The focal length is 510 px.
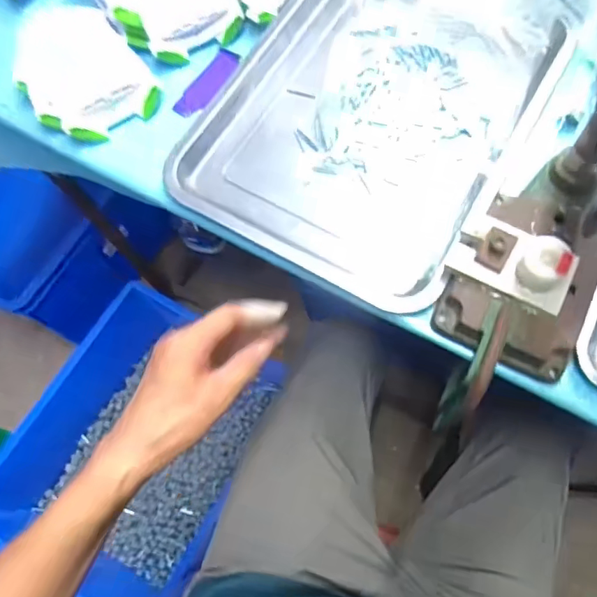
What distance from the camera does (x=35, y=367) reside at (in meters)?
1.263

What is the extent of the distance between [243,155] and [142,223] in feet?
2.330

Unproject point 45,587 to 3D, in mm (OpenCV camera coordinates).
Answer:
(-159, 184, 324)

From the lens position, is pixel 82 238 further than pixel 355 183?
Yes

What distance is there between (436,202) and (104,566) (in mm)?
986

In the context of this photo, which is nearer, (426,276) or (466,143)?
(426,276)

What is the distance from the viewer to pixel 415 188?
489 mm

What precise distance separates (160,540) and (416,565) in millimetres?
713

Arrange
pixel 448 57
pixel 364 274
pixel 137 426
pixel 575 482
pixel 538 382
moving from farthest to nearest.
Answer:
pixel 575 482
pixel 448 57
pixel 364 274
pixel 538 382
pixel 137 426

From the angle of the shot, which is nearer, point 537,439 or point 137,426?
point 137,426

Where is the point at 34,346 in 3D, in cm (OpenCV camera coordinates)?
(-62.6, 11.8, 126.4)

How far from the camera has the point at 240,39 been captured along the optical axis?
565 mm

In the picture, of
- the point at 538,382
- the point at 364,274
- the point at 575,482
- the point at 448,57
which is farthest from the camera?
the point at 575,482

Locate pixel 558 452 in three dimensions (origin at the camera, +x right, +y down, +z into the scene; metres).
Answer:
(0.307, 0.181, 0.565)

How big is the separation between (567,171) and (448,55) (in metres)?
0.191

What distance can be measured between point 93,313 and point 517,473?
93.6 centimetres

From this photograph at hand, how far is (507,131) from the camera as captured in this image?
49.2 cm

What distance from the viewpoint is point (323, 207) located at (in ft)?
1.626

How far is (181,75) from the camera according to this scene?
55.4 centimetres

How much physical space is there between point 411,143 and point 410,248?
0.365 ft

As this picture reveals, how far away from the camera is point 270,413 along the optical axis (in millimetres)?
610

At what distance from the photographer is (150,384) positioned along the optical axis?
36.0cm

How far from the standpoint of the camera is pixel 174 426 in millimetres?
348
